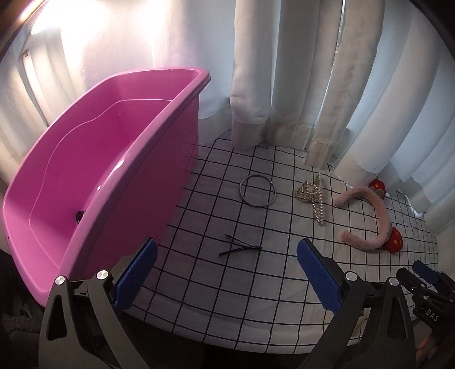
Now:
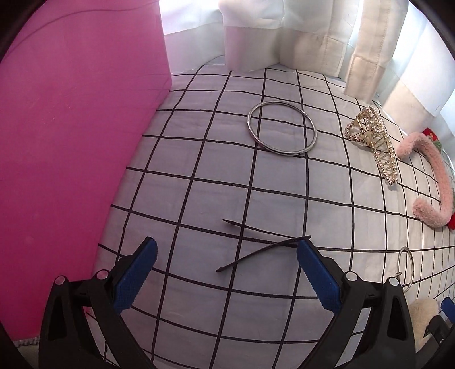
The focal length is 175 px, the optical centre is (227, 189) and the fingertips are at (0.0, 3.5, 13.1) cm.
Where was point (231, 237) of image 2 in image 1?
[227, 242]
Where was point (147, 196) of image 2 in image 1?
[188, 221]
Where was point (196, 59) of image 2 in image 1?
[212, 135]
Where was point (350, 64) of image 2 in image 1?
[310, 145]
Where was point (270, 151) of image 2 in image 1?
[249, 204]
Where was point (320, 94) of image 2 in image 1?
[286, 166]
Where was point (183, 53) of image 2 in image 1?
[205, 131]
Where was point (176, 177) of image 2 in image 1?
[202, 214]
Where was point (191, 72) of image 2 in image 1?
[209, 146]
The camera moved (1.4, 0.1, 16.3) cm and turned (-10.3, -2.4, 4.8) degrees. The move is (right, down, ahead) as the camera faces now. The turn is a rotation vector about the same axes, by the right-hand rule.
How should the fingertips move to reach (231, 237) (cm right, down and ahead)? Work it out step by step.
Same point in image 1: (227, 242)
Lens distortion: too large to triangulate
Depth ≈ 12.2 cm
Right of the camera = (x - centre x) · depth / focal length = (231 - 227) · 12.2 / 175 = 0.3 cm
Down from the camera = (y - centre y) · depth / focal length = (237 - 189) · 12.2 / 175 = 3.3 cm
Offset = (right, down, depth) - fingertips = (0.3, 3.3, 12.2) - (0.0, 3.5, 13.1) = (0.3, -0.2, -0.9) cm
Between the fingers? yes
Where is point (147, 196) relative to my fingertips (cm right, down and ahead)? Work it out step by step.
Same point in image 1: (188, 221)
Lens distortion: small
Without the rotation = (188, 221) rotated by (10.3, 2.4, -4.8) degrees = (198, 192)
Disparity in x = 198 - 147 = 51 px
Pixels from centre = 198 - 227 = -29 px
Depth = (focal length · move right - pixels from centre · move ahead) / disparity = (175 · 1.4 - (-29) · 16.3) / 51 = (245 - (-472.7)) / 51 = 717.7 / 51 = 14.1 cm
Right of the camera ≈ -7.0 cm
Down from the camera ≈ 0.6 cm
Offset = (right, down, depth) - fingertips = (-7.0, 0.6, 14.1) - (0.0, 3.5, 13.1) = (-7.0, -2.9, 1.0) cm
Between the fingers? no
